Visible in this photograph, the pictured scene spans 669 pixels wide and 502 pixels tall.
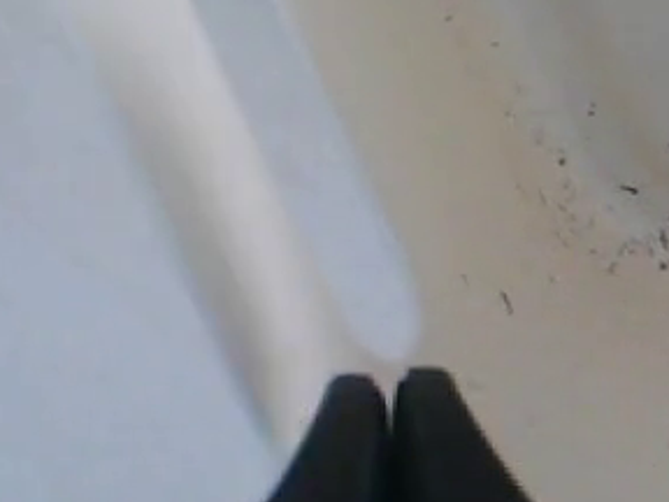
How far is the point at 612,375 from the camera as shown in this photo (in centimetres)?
26.1

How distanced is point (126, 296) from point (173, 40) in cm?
7.9

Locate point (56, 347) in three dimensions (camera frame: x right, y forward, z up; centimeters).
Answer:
(-7.6, 32.2, -2.6)

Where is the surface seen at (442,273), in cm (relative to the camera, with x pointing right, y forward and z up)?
(2.5, 26.7, -0.5)

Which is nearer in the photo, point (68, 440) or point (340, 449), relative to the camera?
point (340, 449)

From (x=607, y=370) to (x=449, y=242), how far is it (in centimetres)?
4.6

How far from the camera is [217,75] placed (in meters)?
0.27

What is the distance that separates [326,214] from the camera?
0.899 ft

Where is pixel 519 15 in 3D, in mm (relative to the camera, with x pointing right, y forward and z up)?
(42, 256, 54)

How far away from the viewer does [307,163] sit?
0.27 meters

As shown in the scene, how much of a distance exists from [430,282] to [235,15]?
0.08 metres

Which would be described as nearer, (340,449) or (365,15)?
(340,449)

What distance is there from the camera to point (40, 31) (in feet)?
0.98

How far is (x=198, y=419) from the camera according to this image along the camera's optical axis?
1.025 ft

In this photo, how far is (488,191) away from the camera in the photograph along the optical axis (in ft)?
0.86

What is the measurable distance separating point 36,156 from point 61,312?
0.04m

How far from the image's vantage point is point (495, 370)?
0.872 feet

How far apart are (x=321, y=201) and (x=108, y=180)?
6.5 centimetres

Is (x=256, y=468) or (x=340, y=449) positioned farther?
(x=256, y=468)

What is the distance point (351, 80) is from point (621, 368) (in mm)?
91

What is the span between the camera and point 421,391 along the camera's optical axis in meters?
0.11
